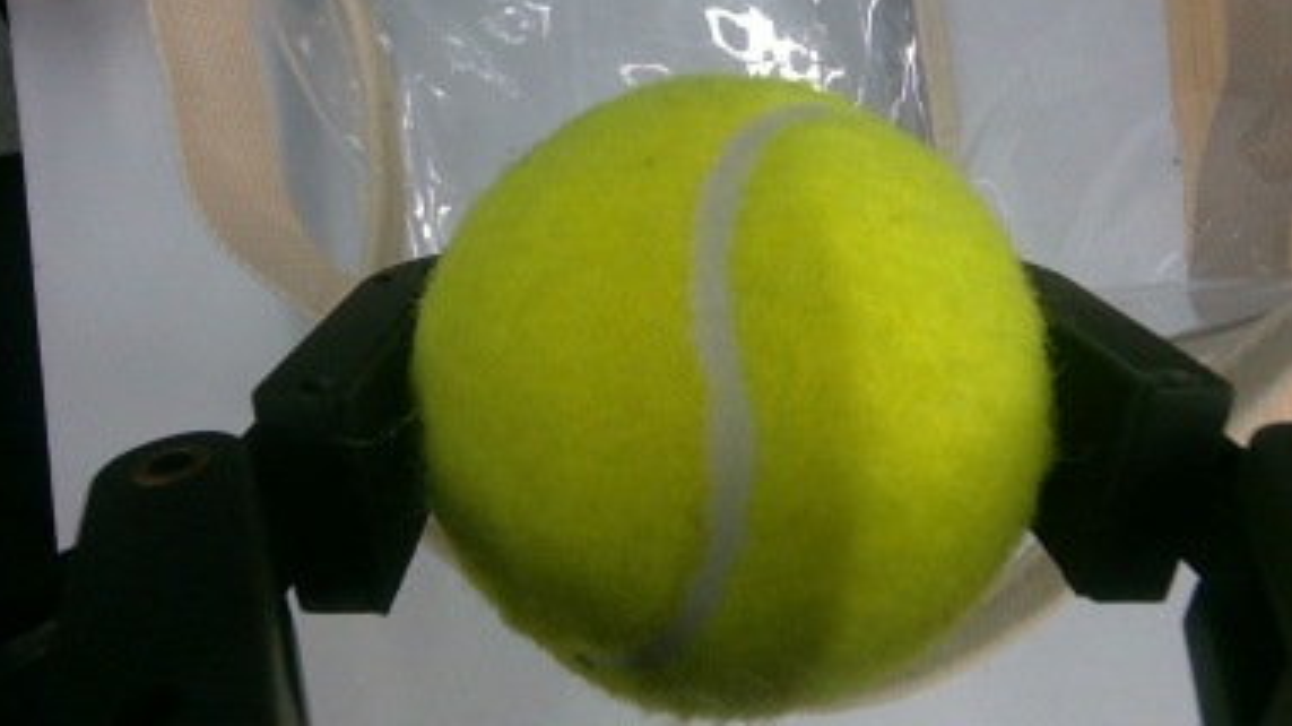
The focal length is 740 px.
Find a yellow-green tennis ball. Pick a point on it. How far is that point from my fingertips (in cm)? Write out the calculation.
Where the fingertips would meet: at (711, 361), depth: about 11.2 cm
Yellow-green tennis ball: at (730, 368), depth: about 6.2 cm
Ahead = object depth - fingertip depth = 6.2 - 11.2 = -5.0 cm
Right of the fingertips: about -0.2 cm
Down from the fingertips: about -0.2 cm
Distance = sqrt(ahead^2 + right^2 + down^2) = sqrt((-5.0)^2 + (-0.2)^2 + (-0.2)^2) = 5.0 cm
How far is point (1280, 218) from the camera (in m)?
0.15
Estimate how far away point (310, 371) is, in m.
0.07
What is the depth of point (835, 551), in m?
0.06
